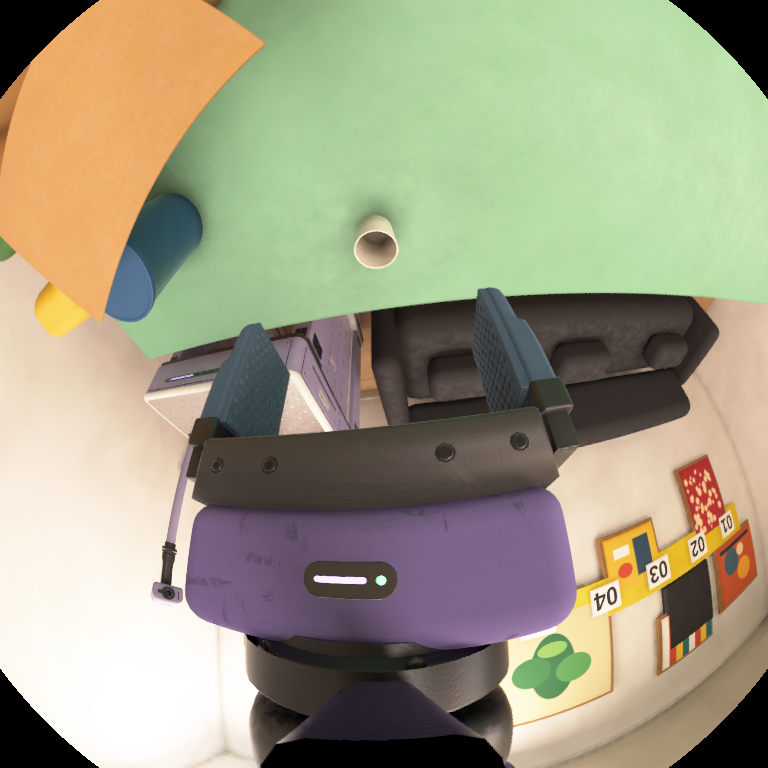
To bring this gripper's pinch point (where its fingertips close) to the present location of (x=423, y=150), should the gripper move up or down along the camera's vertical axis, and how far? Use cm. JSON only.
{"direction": "up", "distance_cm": 35.0}

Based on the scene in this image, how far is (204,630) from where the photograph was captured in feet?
3.629

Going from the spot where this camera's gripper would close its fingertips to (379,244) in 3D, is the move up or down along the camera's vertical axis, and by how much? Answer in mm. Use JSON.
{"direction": "up", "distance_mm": 231}

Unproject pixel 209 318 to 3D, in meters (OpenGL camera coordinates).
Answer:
(-0.423, 0.159, -0.598)

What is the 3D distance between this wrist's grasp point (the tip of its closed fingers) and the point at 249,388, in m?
0.058

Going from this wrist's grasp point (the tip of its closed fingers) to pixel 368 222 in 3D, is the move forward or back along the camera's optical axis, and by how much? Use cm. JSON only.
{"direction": "forward", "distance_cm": 29.1}

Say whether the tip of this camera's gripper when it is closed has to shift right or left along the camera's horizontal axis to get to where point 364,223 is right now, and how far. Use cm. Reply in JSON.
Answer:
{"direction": "left", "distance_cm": 2.7}

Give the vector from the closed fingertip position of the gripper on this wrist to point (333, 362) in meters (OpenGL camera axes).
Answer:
(-0.180, 0.057, -0.920)

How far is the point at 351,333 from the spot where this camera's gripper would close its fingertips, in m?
1.358

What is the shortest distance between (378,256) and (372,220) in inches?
2.52

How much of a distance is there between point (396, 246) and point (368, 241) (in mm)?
95

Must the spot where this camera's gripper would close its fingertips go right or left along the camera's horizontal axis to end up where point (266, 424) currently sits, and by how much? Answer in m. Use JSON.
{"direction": "left", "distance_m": 0.045}

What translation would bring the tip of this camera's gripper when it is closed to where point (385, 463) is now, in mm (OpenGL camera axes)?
(6, -40, 66)

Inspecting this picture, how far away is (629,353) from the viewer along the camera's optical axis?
1.413 m

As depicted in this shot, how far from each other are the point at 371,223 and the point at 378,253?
6.1 centimetres

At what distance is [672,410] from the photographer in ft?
4.209

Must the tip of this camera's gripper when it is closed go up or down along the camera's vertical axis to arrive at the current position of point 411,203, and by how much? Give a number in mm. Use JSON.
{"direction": "up", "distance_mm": 289}

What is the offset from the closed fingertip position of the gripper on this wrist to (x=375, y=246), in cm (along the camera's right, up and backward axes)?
(-1.0, 22.5, -35.0)

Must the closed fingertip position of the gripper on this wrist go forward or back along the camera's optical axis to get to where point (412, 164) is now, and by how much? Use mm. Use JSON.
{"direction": "forward", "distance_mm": 242}

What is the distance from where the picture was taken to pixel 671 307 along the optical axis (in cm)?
115.2
